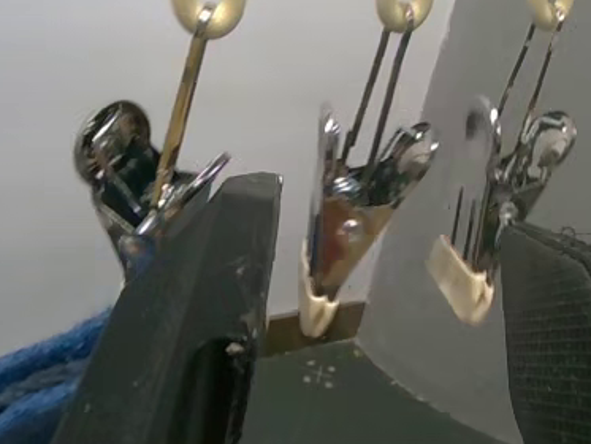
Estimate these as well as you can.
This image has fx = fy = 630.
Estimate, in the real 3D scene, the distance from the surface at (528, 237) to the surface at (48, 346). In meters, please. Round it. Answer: 0.09 metres.
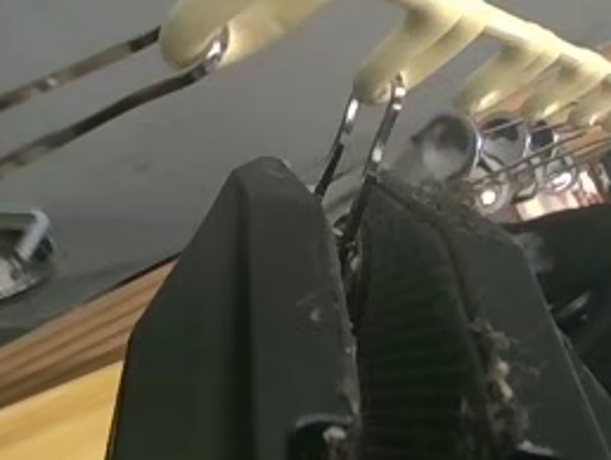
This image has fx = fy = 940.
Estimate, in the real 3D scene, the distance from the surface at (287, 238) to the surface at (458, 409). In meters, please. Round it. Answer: 0.02 metres.
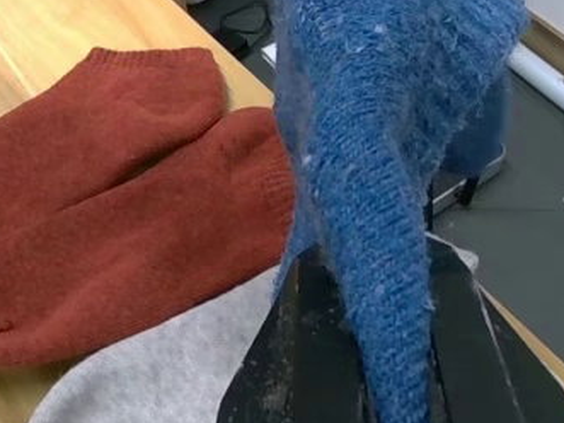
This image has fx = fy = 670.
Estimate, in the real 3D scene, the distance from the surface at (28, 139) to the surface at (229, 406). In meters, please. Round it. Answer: 0.30 metres.
